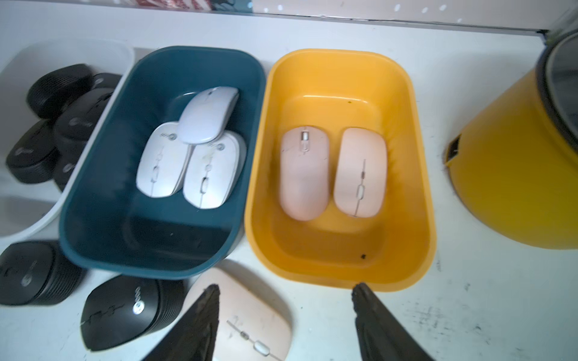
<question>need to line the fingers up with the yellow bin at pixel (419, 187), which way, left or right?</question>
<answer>Right.</answer>
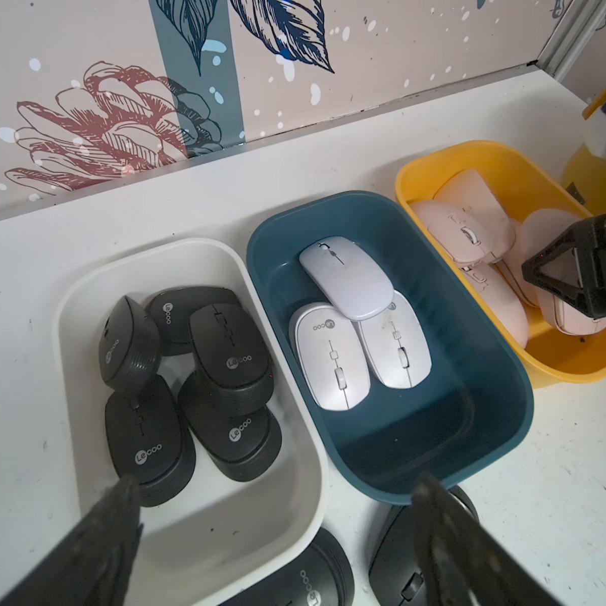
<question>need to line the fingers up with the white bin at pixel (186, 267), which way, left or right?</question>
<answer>Left.</answer>
